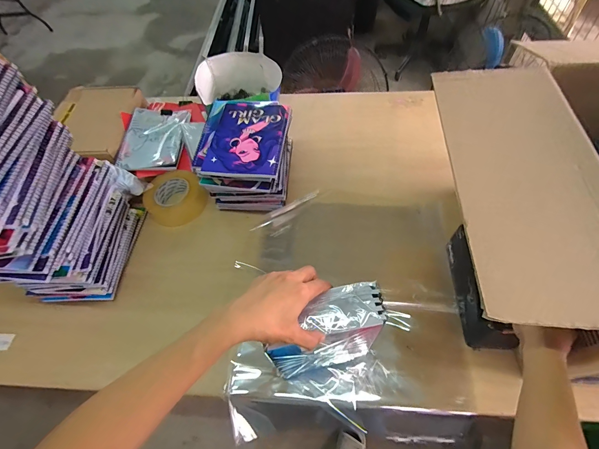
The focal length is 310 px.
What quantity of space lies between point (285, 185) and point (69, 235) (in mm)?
418

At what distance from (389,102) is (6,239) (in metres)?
0.950

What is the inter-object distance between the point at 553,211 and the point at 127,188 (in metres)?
0.786

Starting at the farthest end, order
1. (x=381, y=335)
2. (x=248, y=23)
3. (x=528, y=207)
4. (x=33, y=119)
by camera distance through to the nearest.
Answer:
1. (x=248, y=23)
2. (x=381, y=335)
3. (x=33, y=119)
4. (x=528, y=207)

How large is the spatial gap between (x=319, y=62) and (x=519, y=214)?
3.302 ft

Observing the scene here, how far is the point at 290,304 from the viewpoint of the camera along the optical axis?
33.6 cm

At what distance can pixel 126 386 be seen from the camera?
29.2 cm

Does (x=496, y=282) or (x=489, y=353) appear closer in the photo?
(x=496, y=282)

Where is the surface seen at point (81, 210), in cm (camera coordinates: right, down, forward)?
(-39.7, -2.6, 56.2)

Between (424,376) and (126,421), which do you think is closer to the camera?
(126,421)

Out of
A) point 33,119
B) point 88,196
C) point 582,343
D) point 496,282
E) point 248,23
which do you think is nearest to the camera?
point 496,282

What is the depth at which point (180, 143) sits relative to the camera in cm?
85.2

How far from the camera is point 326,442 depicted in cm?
122.2

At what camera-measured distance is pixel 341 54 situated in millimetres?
1128

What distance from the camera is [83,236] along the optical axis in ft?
1.870

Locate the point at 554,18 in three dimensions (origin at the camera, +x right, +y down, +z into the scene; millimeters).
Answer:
(1369, -1104, 1661)

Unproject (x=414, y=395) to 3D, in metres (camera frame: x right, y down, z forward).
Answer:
(0.229, 0.339, 0.616)

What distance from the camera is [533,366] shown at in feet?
1.152

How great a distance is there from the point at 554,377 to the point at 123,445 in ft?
1.419

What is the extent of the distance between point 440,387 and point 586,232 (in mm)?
421

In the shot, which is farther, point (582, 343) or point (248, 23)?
point (248, 23)

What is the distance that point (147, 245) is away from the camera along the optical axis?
2.369ft

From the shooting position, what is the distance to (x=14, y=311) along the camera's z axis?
64.2 cm
